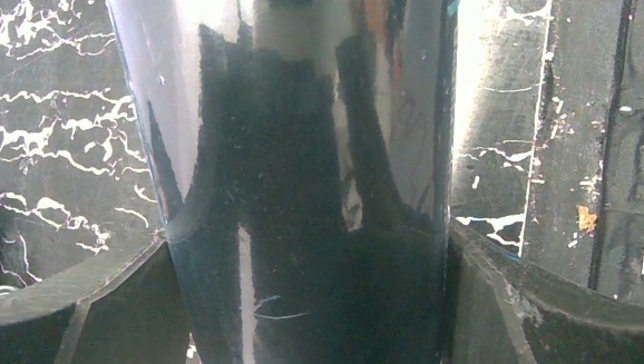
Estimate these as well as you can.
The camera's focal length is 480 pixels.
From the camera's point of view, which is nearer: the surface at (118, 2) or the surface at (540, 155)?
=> surface at (118, 2)
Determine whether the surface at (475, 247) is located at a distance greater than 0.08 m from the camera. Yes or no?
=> yes
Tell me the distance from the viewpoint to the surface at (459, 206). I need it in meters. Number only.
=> 0.270
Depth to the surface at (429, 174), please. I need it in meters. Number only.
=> 0.088
